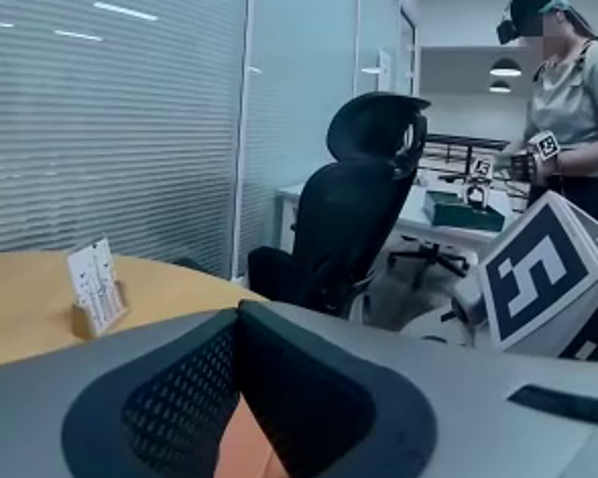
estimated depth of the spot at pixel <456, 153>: 4.22 metres
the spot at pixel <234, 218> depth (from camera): 1.33 metres
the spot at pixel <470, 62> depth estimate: 3.68 metres
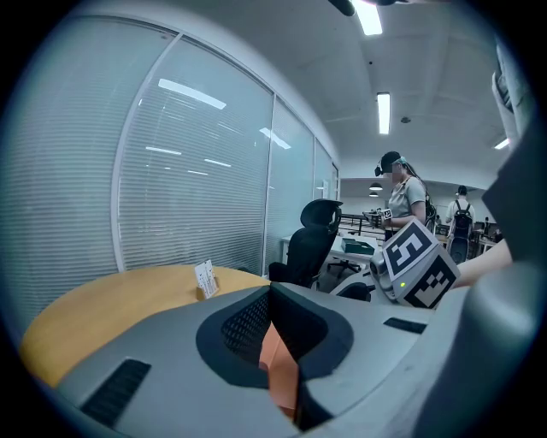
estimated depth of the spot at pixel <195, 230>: 0.78 metres
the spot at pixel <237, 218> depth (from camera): 1.04 metres
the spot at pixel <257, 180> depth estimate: 1.18 metres
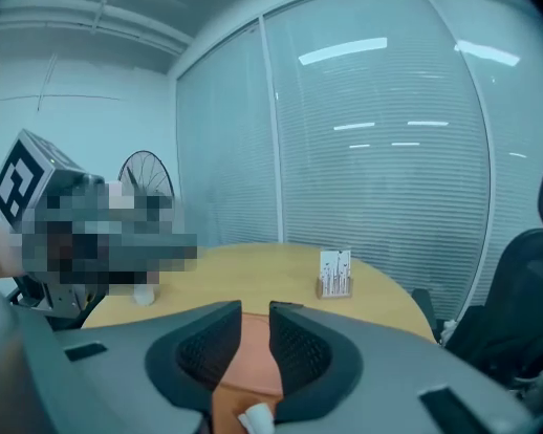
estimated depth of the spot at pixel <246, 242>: 1.16 metres
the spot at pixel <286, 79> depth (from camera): 0.81 metres
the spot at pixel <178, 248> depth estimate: 0.12 metres
